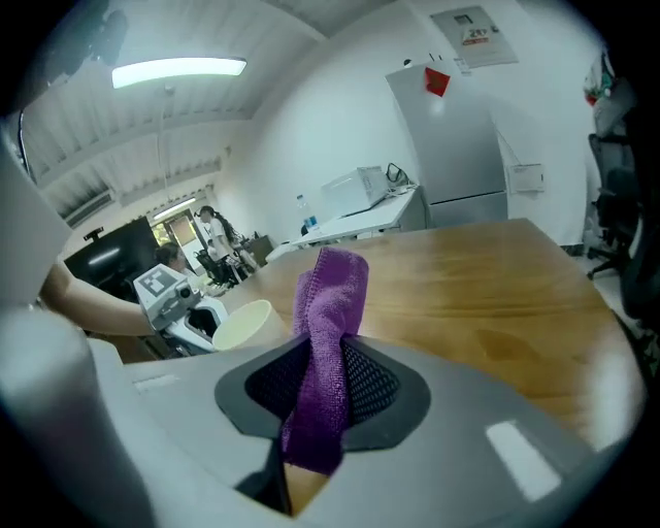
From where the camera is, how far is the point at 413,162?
125.2 centimetres

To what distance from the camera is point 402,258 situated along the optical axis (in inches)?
13.31

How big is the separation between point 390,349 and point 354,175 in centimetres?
95.8

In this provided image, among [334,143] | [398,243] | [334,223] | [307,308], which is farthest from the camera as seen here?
[334,143]

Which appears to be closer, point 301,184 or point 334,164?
point 334,164

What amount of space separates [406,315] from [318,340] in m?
0.163

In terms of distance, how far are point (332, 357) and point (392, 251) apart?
13.83 inches

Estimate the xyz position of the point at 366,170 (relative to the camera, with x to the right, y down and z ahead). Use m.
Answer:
(0.252, -0.571, 0.907)

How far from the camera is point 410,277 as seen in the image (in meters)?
0.269

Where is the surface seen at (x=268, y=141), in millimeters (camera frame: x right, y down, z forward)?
(-935, -1872, 2041)

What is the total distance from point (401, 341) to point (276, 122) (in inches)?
110.25

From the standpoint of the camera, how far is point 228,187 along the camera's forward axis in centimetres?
322.9

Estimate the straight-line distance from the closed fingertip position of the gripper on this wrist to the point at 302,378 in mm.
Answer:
35

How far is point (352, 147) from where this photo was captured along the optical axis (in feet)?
4.965

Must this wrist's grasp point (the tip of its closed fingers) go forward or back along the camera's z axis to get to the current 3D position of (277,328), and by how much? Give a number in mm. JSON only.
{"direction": "forward", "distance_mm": 52}

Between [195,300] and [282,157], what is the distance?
250.8cm

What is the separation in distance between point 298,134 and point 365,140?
3.162ft

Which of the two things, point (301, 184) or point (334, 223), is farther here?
point (301, 184)

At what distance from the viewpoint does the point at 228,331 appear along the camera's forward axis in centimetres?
15.9

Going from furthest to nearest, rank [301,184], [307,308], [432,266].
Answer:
[301,184], [432,266], [307,308]

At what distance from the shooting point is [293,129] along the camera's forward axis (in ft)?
5.695

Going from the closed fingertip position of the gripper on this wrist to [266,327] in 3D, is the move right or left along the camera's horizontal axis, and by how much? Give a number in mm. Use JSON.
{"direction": "left", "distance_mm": 57}

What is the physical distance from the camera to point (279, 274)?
0.565 meters

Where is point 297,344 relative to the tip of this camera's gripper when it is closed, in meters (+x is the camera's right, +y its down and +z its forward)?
(-0.011, 0.000, -0.019)

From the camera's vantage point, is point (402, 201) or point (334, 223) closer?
point (402, 201)

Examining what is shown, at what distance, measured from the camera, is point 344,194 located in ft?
3.132

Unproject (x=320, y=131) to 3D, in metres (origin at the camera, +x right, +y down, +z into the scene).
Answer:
(-0.089, -1.565, 1.587)
